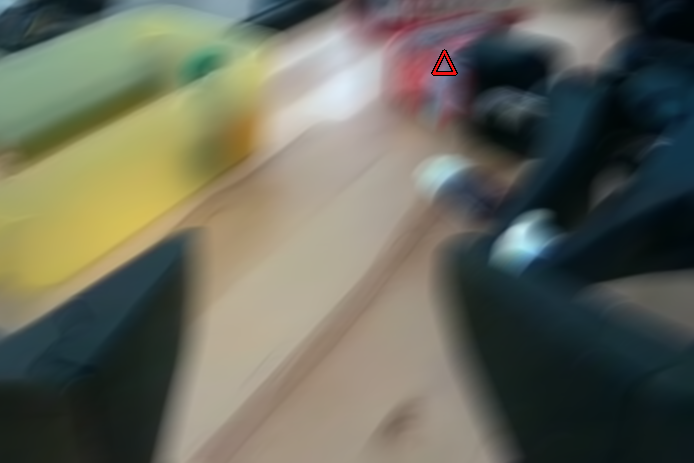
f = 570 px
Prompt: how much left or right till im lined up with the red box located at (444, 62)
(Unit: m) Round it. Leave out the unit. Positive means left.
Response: -0.10

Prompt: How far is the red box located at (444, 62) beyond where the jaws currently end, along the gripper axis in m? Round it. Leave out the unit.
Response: 0.25

